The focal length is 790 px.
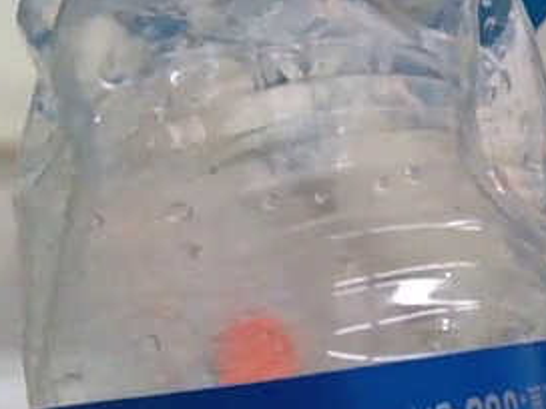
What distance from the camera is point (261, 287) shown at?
0.064 m

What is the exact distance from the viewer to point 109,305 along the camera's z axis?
0.225 ft

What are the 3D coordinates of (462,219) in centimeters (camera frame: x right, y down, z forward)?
(1.7, 0.1, 6.8)

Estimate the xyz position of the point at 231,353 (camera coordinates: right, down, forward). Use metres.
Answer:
(-0.003, 0.012, 0.061)

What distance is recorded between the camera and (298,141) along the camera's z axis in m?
0.070

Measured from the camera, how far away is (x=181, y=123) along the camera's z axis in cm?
7.3

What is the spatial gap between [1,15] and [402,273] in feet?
1.696

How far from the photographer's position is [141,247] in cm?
6.9

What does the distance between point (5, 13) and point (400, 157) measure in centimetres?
50.9

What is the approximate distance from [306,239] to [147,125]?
19 mm

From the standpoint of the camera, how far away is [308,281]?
0.209ft

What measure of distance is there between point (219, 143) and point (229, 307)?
0.051 feet

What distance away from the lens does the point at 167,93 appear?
7.6 cm

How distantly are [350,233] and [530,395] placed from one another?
2.0 cm

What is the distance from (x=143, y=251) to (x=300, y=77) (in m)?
0.021

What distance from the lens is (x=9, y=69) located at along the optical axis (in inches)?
22.35

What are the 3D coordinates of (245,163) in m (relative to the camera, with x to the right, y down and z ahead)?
(-0.002, -0.003, 0.070)

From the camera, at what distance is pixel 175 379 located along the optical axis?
62mm
